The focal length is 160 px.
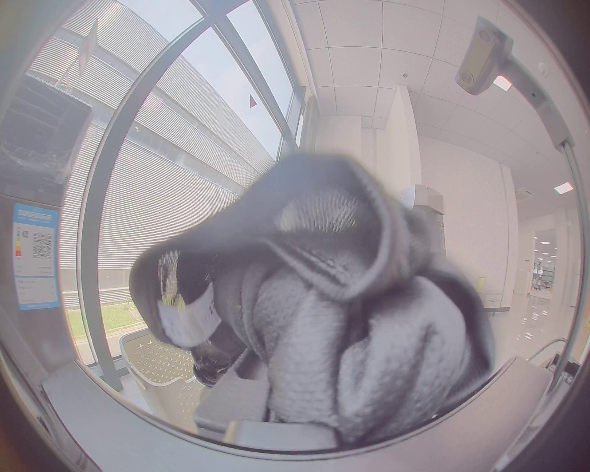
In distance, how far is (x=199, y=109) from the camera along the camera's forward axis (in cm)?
65.3

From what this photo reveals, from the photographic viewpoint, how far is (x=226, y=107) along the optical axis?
0.805m

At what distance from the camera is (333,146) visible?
1.878 metres

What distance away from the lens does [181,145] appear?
640 millimetres

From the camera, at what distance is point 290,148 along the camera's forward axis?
166.9cm

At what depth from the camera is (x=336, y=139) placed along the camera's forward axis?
1.864 metres

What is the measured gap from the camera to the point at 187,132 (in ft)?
2.111
